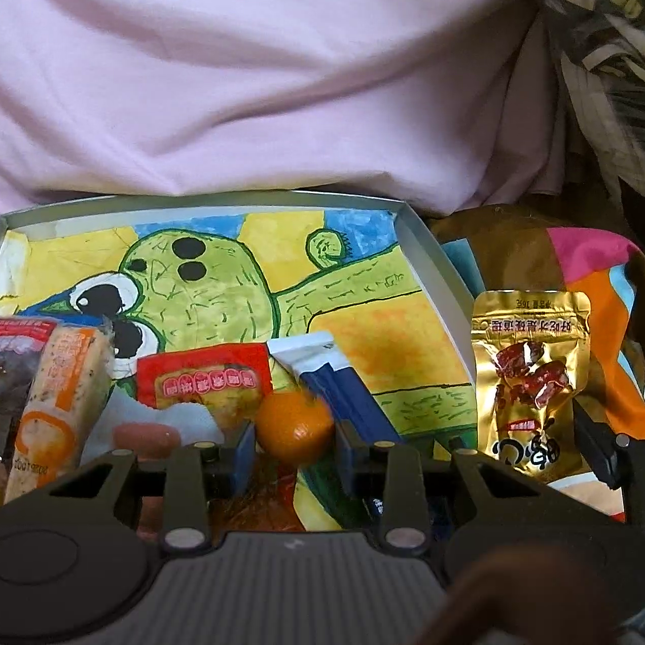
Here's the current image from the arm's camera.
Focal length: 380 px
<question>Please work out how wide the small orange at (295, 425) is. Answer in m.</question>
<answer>0.031</answer>
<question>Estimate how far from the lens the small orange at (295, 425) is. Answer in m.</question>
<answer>0.140</answer>
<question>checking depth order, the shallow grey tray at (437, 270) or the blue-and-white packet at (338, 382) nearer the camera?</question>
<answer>blue-and-white packet</answer>
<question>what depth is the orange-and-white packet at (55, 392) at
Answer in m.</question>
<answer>0.156</answer>
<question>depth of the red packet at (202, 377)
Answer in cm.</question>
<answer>20.4</answer>
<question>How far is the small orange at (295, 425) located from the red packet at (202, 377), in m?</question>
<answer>0.083</answer>
